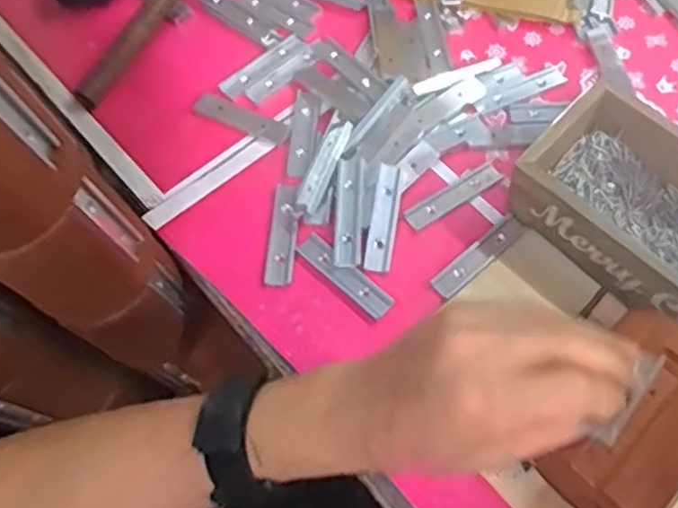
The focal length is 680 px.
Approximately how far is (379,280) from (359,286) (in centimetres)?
1.4

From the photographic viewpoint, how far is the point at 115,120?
556 millimetres

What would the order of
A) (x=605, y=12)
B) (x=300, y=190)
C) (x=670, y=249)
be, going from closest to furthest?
1. (x=670, y=249)
2. (x=300, y=190)
3. (x=605, y=12)

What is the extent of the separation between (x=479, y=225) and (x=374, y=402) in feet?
0.707

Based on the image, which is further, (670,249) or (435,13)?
(435,13)

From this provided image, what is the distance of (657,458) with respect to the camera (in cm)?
31.9

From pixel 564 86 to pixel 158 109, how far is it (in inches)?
12.70

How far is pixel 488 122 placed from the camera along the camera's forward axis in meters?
0.514

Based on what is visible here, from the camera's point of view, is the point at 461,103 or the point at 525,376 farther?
the point at 461,103

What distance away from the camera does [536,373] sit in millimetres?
261

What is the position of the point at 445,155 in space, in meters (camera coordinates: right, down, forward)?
(0.081, -0.074, 0.501)

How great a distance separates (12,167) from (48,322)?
5.46 inches

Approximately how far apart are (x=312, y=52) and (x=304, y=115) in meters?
0.062

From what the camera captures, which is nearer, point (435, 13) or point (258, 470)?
point (258, 470)

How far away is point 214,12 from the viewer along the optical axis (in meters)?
0.589

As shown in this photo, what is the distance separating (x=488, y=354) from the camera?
0.869ft

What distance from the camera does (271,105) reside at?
55.1cm

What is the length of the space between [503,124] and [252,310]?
0.234m

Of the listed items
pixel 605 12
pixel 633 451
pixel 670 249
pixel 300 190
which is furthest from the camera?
pixel 605 12

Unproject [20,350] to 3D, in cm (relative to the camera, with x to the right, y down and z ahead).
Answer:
(-18.6, 5.7, 44.4)

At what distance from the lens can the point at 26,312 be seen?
441 millimetres

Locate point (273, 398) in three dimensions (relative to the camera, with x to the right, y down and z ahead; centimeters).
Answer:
(-2.9, 6.8, 33.4)

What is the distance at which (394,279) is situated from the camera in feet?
1.540
